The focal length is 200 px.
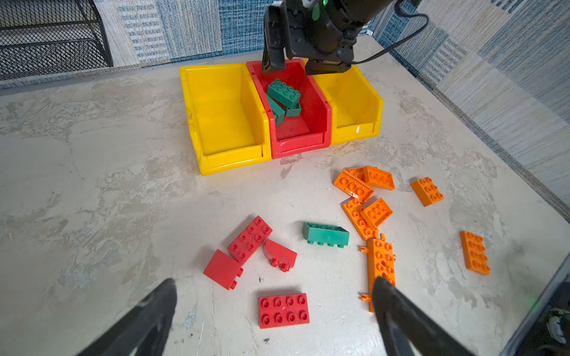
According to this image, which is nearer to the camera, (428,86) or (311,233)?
(311,233)

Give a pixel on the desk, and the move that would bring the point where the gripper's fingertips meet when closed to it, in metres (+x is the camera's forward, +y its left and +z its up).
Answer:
(92, 184), offset (0.215, 0.280, 0.031)

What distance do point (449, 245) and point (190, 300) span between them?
17.26 inches

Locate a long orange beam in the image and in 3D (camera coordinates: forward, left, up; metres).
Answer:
(380, 264), at (0.298, -0.160, -0.130)

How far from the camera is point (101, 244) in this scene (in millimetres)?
274

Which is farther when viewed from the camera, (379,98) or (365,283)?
(379,98)

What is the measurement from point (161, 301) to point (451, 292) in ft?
1.415

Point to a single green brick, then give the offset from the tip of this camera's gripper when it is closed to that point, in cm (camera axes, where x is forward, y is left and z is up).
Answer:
(325, 238), offset (20.7, -7.9, -4.3)

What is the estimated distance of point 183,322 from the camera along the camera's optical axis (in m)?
0.249

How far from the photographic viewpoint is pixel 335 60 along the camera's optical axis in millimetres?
264

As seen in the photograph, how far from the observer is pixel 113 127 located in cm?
36.3

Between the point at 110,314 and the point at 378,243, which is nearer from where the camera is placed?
the point at 110,314

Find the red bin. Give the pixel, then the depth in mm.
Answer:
(321, 102), 370 mm

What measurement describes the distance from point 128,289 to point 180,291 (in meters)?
0.064

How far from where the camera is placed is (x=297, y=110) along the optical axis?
1.383ft

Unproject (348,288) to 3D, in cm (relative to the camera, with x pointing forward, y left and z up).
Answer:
(29.8, -11.2, -16.3)

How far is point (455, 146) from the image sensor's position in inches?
19.17

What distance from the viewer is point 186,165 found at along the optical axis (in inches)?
13.76

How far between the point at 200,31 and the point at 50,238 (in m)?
0.464

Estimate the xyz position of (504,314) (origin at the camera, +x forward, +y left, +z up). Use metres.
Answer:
(0.318, -0.368, -0.212)

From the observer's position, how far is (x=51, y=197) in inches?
11.50
